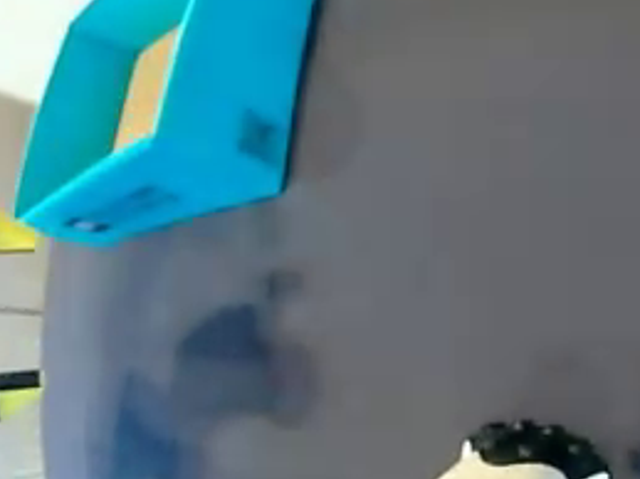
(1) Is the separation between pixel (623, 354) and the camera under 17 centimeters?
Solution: nope
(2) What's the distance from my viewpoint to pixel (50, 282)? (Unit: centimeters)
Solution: approximately 80.3 centimeters
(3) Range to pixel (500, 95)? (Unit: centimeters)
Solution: approximately 35.0 centimeters
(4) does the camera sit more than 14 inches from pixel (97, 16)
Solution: yep
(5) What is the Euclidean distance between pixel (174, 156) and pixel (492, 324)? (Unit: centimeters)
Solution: approximately 26.2 centimeters
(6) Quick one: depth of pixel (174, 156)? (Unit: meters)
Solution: approximately 0.385 meters
